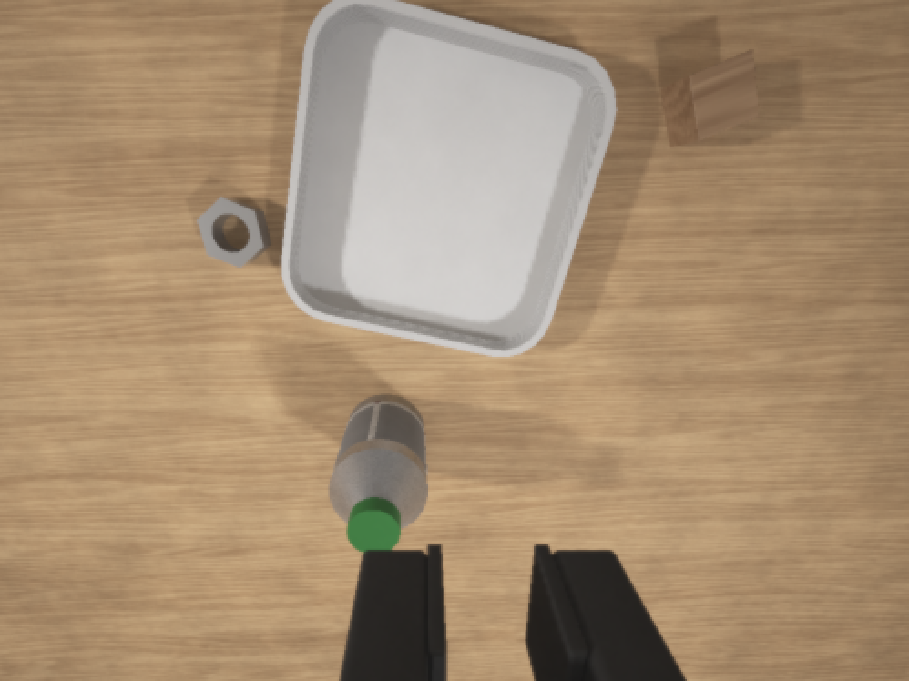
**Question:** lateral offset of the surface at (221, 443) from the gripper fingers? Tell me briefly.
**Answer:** Around 17.7cm left.

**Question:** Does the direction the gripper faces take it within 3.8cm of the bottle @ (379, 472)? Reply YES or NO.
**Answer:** NO

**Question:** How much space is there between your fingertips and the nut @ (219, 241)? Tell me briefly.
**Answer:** 31.8cm from the fingertips.

